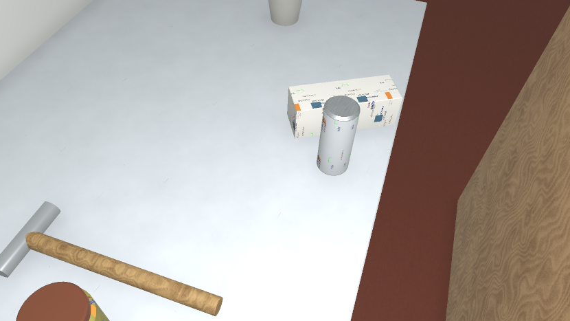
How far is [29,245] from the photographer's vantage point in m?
0.61

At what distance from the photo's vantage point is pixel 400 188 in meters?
1.61

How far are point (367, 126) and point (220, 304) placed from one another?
0.40 metres

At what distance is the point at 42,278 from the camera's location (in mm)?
606

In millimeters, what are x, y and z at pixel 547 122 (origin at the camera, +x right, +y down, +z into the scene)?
(553, -81, 936)

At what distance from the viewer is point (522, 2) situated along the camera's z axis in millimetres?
2454

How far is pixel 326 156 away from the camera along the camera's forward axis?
2.293 ft

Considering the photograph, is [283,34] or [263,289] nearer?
[263,289]

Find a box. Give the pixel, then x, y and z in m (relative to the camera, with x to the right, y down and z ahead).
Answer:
(365, 91), at (0.138, -0.120, 0.769)

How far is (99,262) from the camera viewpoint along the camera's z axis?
0.59 m

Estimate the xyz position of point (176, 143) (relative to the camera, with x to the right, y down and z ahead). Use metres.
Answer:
(-0.187, -0.030, 0.769)

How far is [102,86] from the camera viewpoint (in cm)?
85.6

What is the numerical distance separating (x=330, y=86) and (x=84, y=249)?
46.3 centimetres

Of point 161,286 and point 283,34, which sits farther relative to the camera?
point 283,34

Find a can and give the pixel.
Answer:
(337, 134)

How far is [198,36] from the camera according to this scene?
968 millimetres

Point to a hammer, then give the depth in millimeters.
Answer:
(97, 263), 595 millimeters

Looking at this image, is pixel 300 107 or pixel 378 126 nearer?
pixel 300 107

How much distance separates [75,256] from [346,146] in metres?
0.41

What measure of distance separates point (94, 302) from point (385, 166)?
1.583 ft
